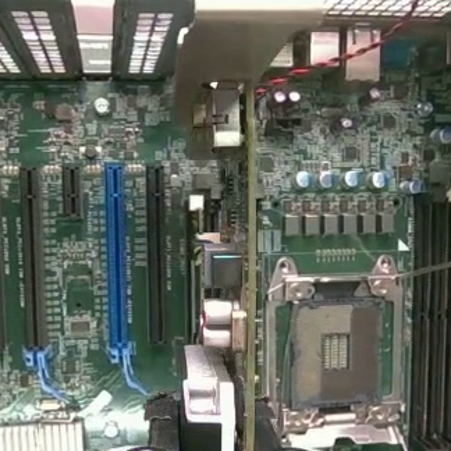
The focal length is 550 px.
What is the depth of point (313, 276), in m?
0.288
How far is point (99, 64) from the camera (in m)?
0.246
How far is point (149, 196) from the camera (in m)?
0.270
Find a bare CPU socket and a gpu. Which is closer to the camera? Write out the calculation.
Bare CPU socket: at (333, 343), depth ~ 29.4 cm
Gpu: at (248, 272), depth ~ 13.2 cm
Comparison: 13.2 < 29.4
Answer: gpu
